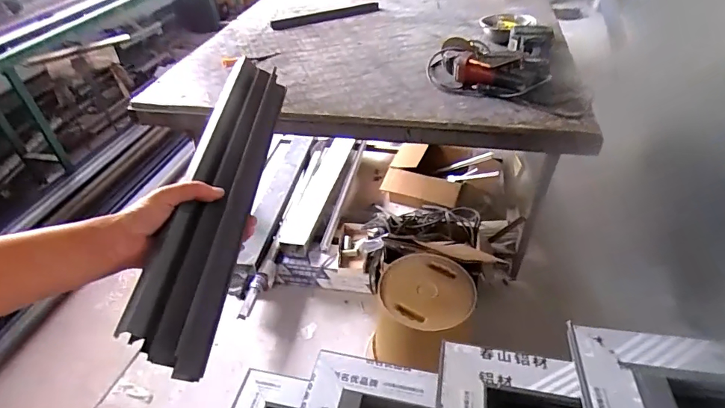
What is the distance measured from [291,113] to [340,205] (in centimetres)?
74.5

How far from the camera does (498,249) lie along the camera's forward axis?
1.61 meters

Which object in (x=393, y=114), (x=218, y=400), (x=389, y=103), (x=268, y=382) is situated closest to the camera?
(x=268, y=382)

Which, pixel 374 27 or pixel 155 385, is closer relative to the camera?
pixel 155 385

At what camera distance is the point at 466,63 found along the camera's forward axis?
3.723 ft

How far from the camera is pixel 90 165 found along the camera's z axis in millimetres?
2217

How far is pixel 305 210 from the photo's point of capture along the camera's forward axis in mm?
2090

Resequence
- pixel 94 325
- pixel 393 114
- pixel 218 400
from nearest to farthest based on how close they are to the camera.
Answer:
pixel 393 114, pixel 218 400, pixel 94 325

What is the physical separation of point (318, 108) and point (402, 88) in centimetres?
25.0

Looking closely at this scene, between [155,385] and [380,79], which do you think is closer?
[380,79]

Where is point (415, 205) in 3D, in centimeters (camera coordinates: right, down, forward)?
(23.0, 0.5, 190.5)

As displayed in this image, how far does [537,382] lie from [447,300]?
0.71 m

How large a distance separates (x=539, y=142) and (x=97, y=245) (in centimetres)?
92.2

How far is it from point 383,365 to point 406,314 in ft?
1.97

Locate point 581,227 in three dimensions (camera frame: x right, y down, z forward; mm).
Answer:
(836, 90, 1662)

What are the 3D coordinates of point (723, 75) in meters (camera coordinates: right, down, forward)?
(1.277, -0.456, 1.545)

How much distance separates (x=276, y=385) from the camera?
638 millimetres

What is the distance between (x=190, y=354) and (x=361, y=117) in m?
0.80

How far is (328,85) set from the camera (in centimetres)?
124.7

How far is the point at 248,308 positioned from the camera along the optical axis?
142.5cm

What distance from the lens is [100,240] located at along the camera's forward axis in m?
0.43

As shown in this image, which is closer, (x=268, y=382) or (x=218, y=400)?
(x=268, y=382)

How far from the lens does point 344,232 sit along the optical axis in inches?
65.42
